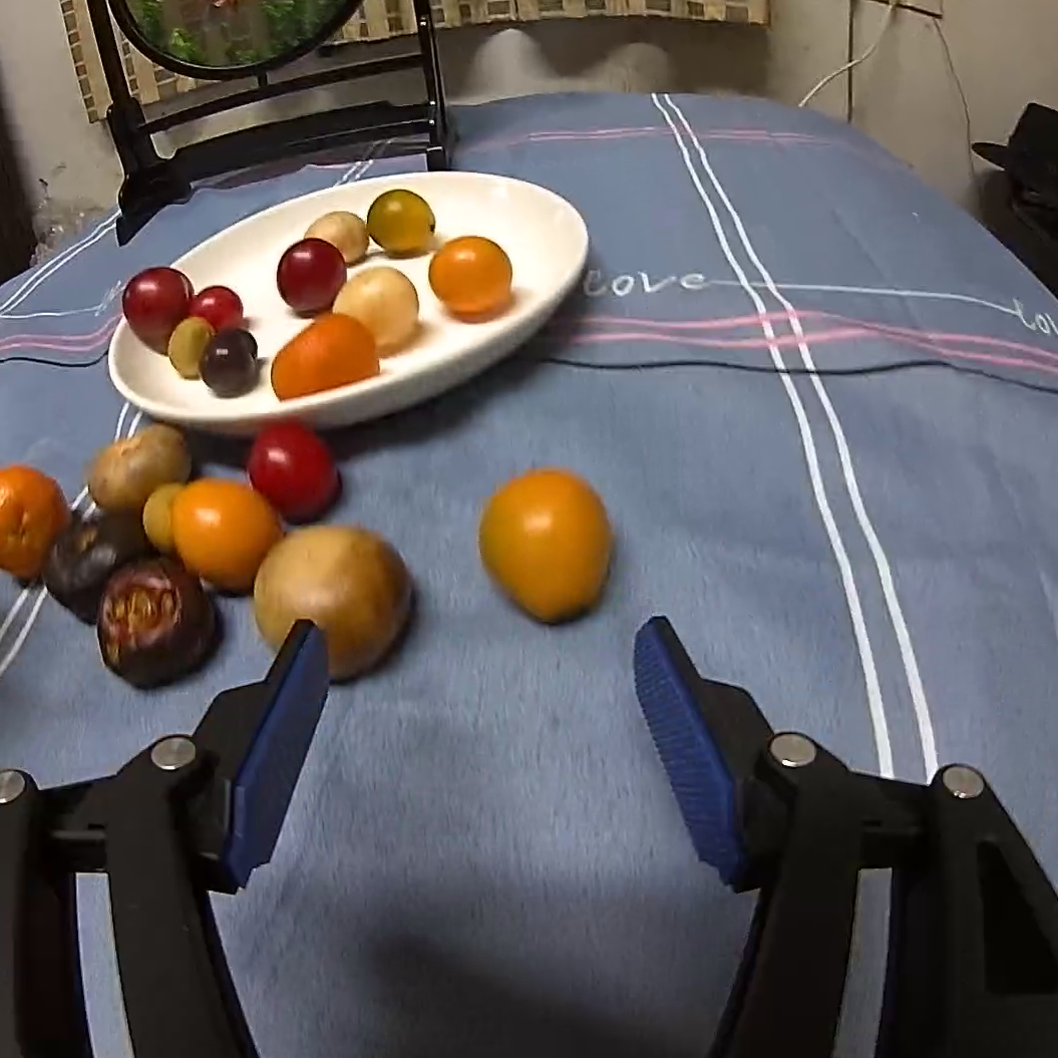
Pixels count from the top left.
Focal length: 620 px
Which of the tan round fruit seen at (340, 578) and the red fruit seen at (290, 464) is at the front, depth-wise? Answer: tan round fruit
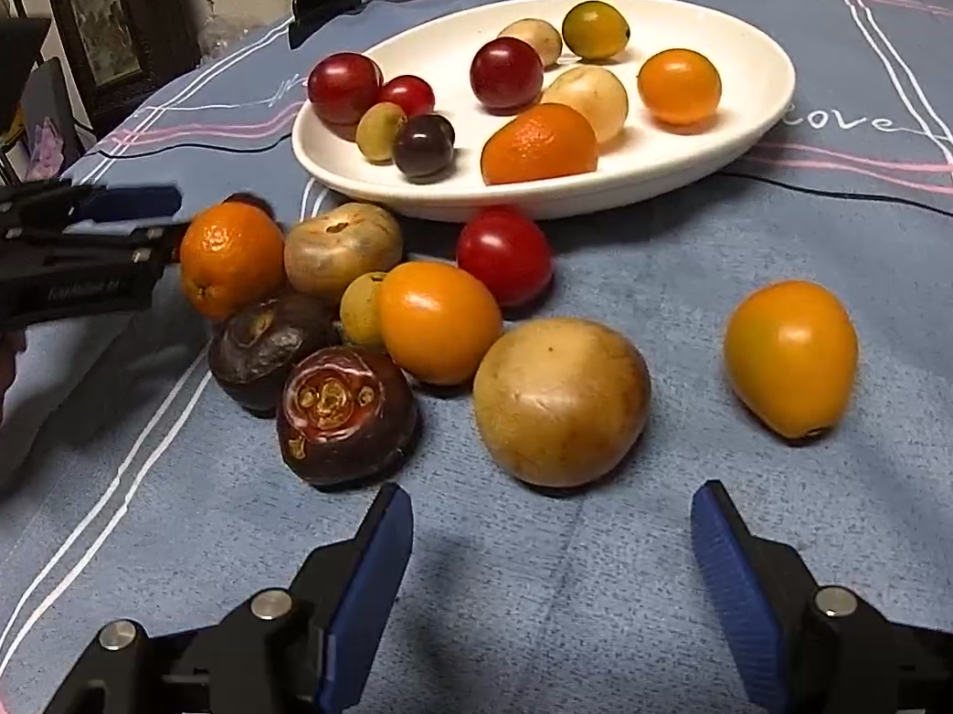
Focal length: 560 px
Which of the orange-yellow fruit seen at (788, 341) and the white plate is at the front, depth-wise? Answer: orange-yellow fruit
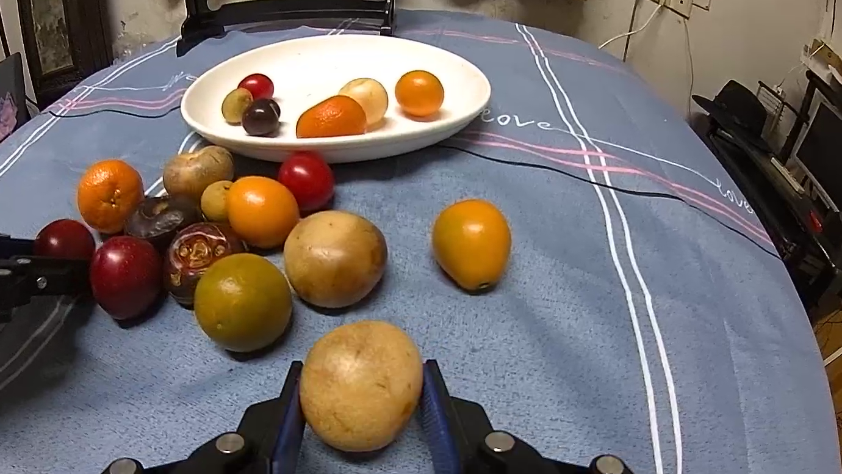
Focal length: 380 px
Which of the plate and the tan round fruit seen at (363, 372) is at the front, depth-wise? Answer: tan round fruit
